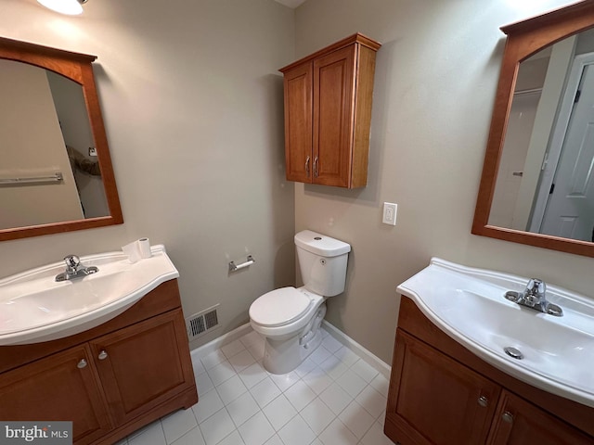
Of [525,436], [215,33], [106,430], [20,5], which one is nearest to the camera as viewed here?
[525,436]

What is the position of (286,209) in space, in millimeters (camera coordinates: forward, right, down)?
(2023, -88, -103)

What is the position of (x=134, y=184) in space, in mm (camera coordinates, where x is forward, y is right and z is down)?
(1358, -898, -207)

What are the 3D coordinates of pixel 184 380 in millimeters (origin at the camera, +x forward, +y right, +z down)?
(1375, -629, 883)

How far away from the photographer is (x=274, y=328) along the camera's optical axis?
1.45 metres

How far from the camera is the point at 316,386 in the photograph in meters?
1.56

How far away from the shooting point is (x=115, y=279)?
124 centimetres

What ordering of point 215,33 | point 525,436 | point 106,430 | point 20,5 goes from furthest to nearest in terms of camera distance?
point 215,33
point 106,430
point 20,5
point 525,436

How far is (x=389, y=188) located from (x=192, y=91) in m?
1.28

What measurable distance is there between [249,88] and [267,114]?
200mm

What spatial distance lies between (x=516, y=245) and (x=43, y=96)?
7.09 feet

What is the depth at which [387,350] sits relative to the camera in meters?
1.61

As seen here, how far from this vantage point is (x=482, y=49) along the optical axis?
39.4 inches

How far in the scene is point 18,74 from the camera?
105 centimetres

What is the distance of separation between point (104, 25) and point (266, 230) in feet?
4.69

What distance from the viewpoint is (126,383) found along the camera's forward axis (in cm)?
119

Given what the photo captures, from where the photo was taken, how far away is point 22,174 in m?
1.12

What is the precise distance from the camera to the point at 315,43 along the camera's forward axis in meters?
1.63

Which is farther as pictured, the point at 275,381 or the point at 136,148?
the point at 275,381

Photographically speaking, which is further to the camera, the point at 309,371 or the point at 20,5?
the point at 309,371

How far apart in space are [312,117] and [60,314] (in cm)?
161

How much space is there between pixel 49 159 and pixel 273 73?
53.8 inches

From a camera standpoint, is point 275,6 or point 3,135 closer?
point 3,135
